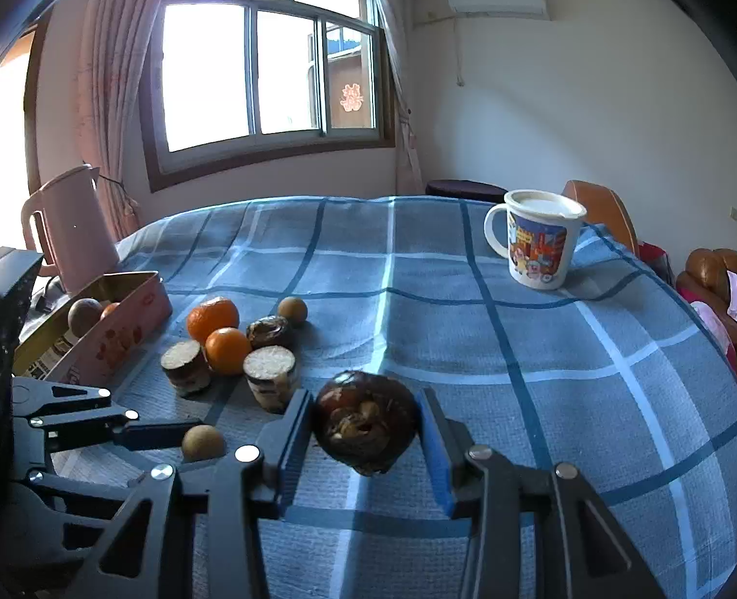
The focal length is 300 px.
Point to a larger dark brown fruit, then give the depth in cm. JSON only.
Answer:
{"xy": [366, 425], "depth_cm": 9.6}

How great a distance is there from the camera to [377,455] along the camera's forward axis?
98mm

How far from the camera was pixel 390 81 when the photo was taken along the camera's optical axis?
1.894 metres

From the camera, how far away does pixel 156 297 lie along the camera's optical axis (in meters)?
0.253

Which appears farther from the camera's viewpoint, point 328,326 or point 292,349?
point 328,326

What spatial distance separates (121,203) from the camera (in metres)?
0.777

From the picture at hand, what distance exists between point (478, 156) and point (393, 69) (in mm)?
980

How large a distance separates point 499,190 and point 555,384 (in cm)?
205.3

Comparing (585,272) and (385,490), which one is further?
(585,272)

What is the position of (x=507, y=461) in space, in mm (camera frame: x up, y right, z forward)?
(-44, 39, 67)

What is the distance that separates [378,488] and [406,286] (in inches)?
8.14

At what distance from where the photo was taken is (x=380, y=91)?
75.92 inches

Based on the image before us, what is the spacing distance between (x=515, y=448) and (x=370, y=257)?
27.8cm

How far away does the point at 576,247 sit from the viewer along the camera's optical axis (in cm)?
32.2

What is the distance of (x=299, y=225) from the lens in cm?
40.9

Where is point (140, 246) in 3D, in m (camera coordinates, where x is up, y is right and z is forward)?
(0.111, -0.433, 0.439)

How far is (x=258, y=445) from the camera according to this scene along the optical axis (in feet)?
0.253

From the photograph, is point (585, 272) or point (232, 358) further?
point (585, 272)
